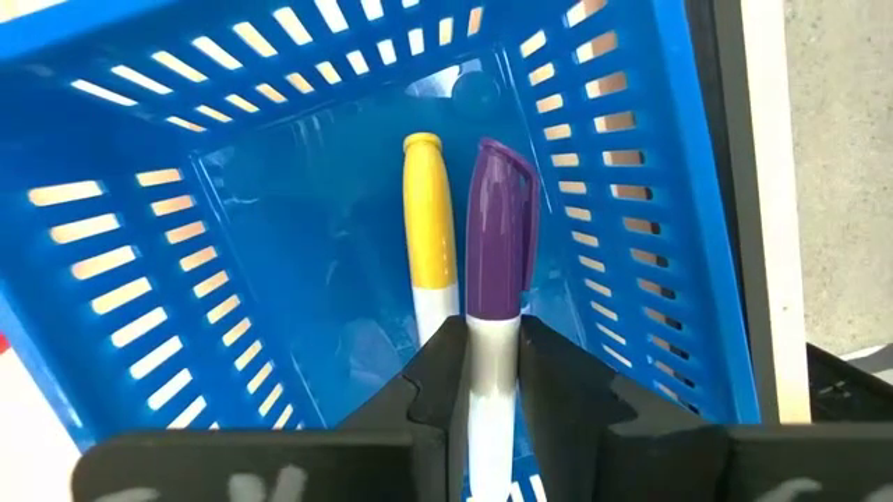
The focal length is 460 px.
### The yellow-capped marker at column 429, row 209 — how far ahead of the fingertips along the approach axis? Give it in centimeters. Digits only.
1.5

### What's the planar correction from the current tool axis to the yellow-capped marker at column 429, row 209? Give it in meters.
left: 0.015, then up: 0.026

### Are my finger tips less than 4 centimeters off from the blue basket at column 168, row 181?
no

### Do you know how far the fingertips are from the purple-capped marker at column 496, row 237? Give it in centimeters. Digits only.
2.5

